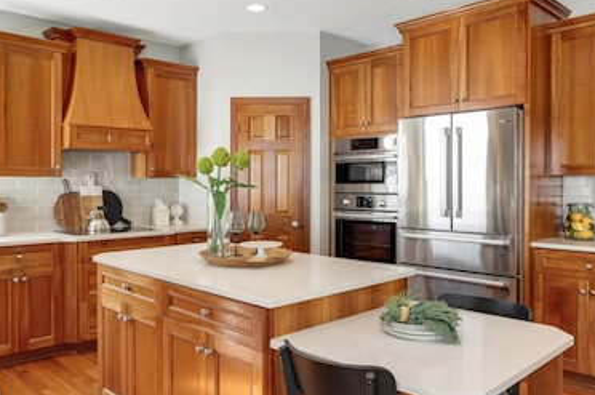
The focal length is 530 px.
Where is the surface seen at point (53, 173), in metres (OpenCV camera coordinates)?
(-2.02, -0.20, 4.24)

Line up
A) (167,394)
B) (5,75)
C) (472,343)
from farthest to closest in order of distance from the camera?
1. (5,75)
2. (167,394)
3. (472,343)

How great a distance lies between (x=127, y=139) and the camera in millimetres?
4631

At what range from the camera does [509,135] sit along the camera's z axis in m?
3.64

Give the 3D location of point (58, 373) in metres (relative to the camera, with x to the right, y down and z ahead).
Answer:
(-1.71, 1.25, 3.68)

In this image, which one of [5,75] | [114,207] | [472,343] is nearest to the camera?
[472,343]

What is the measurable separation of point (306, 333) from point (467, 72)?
2.65m

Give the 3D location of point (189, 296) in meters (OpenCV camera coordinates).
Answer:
(-0.47, 0.43, 2.27)

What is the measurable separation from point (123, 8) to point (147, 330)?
9.42 ft

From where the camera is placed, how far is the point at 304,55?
16.1ft

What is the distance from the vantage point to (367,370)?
4.72ft

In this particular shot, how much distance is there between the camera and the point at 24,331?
3827mm

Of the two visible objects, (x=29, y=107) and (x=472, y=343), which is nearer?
(x=472, y=343)

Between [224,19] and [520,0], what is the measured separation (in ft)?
7.73

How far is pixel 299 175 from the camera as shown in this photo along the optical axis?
16.1 feet

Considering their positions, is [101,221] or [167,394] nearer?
[167,394]

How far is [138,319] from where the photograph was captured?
8.45 feet

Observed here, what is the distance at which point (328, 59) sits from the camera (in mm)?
4999

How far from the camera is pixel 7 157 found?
157 inches

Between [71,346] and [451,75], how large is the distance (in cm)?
362

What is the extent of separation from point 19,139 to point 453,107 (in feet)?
11.0

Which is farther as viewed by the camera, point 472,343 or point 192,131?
point 192,131

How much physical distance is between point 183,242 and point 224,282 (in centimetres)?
267
